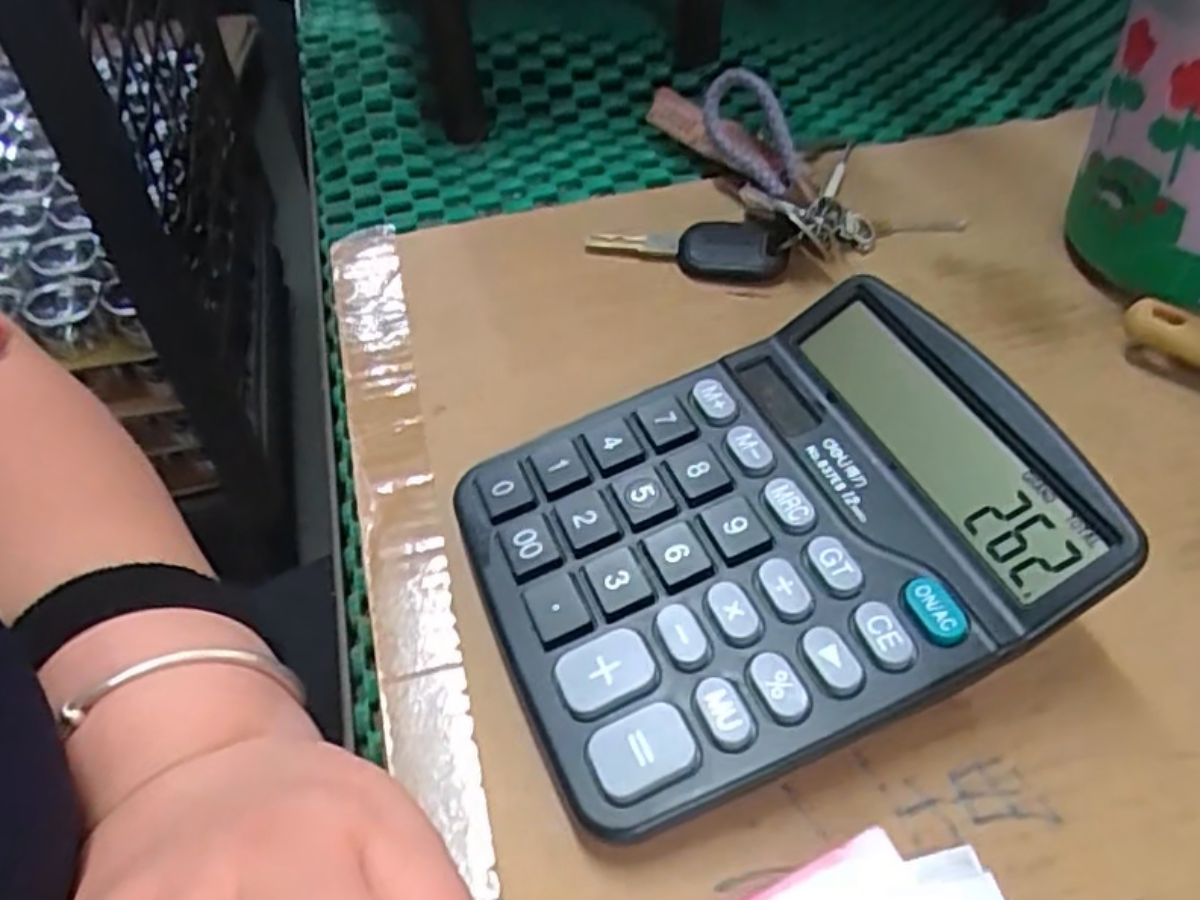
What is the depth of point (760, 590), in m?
0.212
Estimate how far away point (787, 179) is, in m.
0.338
